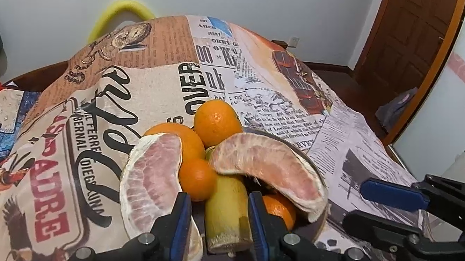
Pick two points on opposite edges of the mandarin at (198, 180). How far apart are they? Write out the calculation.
Actual size ≈ 3.5 cm
Opposite edges: (188, 159), (208, 199)
Size in the image = √((208 − 188)² + (199 − 159)²) = 45 px
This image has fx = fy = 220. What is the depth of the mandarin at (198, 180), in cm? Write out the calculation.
Depth = focal length × actual size ÷ size in the image = 220 × 3.5 ÷ 45 = 17.1 cm
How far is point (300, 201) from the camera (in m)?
0.140
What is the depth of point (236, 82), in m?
0.385
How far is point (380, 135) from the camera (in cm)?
131.6
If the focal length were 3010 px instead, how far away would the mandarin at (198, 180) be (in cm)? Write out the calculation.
Depth = focal length × actual size ÷ size in the image = 3010 × 3.5 ÷ 45 = 234.1 cm
